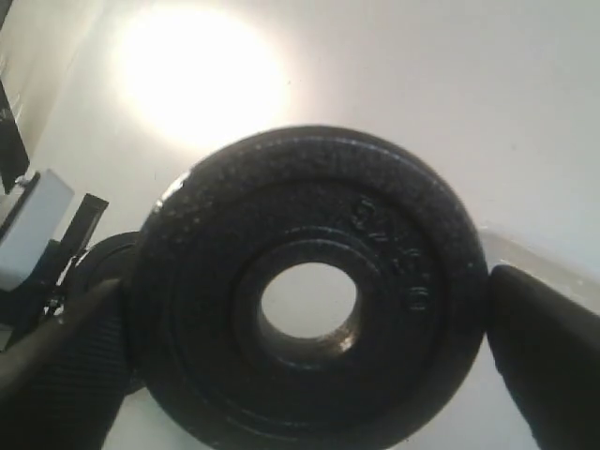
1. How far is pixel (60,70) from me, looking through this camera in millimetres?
969 mm
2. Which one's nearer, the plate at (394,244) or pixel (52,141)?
the plate at (394,244)
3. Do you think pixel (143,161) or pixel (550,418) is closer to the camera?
pixel (550,418)
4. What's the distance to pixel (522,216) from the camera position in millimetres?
230 mm
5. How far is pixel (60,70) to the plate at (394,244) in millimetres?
1053 mm
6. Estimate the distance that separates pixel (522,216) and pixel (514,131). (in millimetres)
48 mm
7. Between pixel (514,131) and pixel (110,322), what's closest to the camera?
pixel (110,322)
